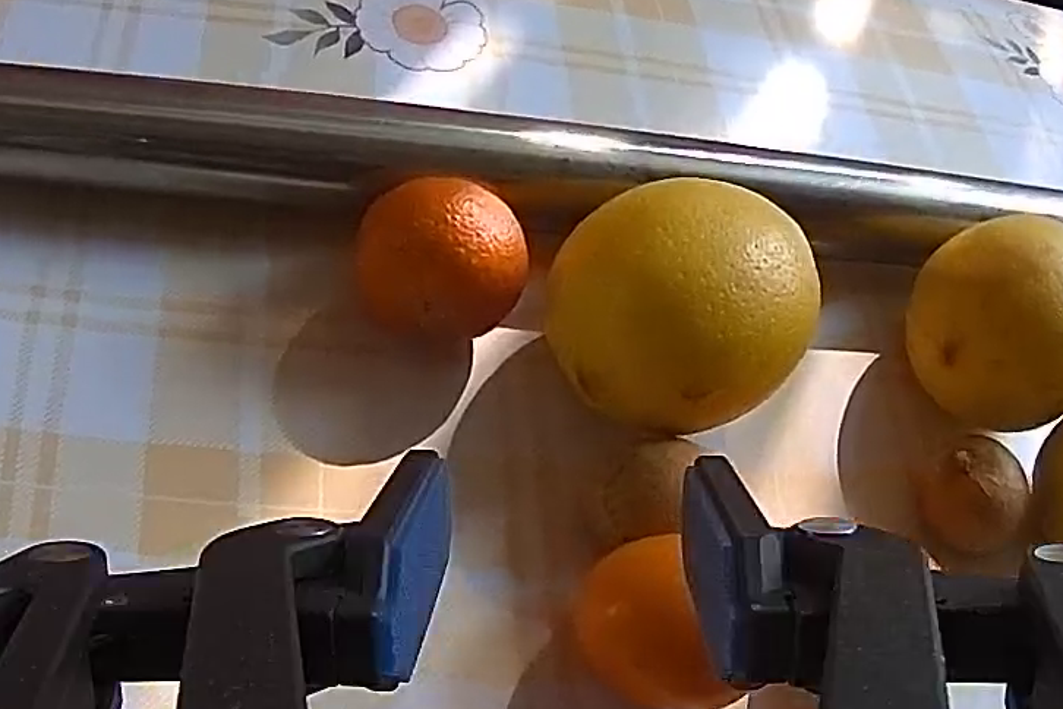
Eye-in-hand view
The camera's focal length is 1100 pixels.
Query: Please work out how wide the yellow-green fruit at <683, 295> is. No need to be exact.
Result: around 6 cm
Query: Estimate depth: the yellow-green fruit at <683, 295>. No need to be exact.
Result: around 22 cm
